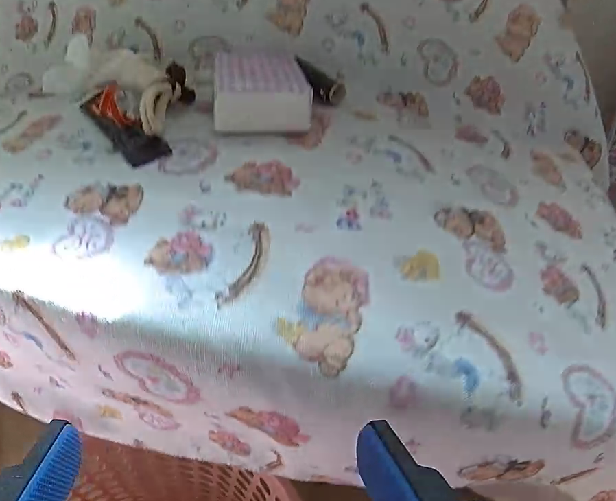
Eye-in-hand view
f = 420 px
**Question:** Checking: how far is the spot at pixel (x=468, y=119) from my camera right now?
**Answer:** ~28.8 cm.

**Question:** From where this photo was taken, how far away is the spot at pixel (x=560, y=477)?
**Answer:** ~13.9 cm.

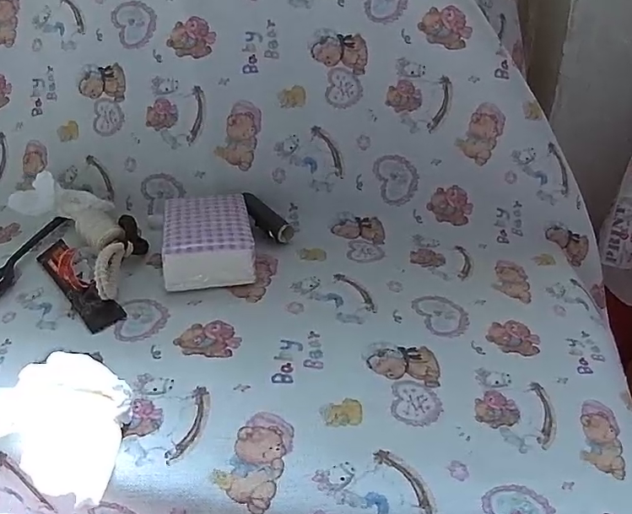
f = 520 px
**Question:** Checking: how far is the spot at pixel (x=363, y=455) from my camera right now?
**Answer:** ~20.4 cm.

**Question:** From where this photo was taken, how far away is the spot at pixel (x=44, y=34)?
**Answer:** ~33.3 cm.

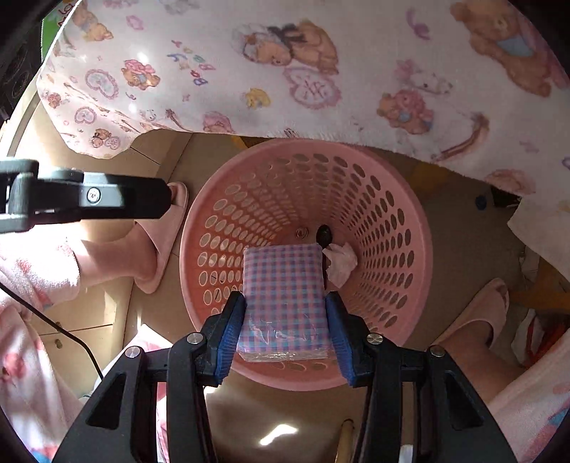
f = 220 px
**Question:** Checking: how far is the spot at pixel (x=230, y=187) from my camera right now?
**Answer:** ~22.8 cm.

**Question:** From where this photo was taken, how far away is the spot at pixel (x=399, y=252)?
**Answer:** ~21.3 cm.

